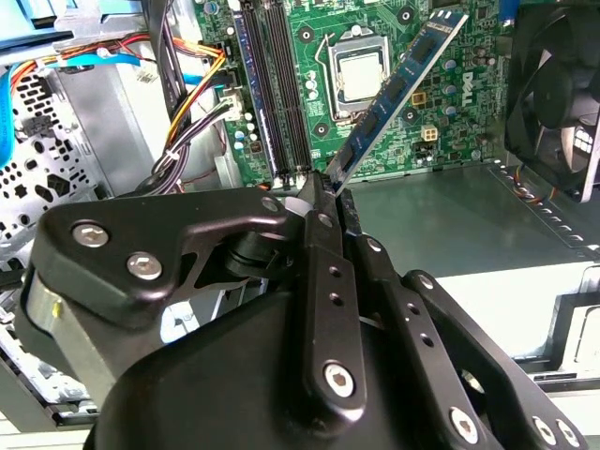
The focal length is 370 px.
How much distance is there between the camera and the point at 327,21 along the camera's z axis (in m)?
0.28

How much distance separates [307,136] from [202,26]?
0.12 m

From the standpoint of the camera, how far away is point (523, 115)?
245 mm

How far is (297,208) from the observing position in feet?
0.44

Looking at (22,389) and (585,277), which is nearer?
(585,277)

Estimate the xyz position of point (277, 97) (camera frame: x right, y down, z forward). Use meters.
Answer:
(-0.017, -0.103, 0.307)

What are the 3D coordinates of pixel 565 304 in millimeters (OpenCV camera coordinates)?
(159, 49, 219)

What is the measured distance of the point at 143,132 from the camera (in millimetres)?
348

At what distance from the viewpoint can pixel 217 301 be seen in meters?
0.29

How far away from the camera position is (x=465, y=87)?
0.30 metres

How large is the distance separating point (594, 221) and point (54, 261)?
0.912 ft

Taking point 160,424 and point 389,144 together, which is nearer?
point 160,424

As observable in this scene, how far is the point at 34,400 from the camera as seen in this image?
0.879 feet

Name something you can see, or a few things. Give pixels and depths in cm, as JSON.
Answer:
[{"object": "processor", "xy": [358, 77], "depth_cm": 29.1}, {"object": "case fan", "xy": [562, 104], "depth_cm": 19.6}]

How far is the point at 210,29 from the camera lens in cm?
28.3

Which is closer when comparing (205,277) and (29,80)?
(205,277)

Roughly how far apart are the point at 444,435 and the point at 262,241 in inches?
2.61

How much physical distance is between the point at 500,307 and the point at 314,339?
201mm
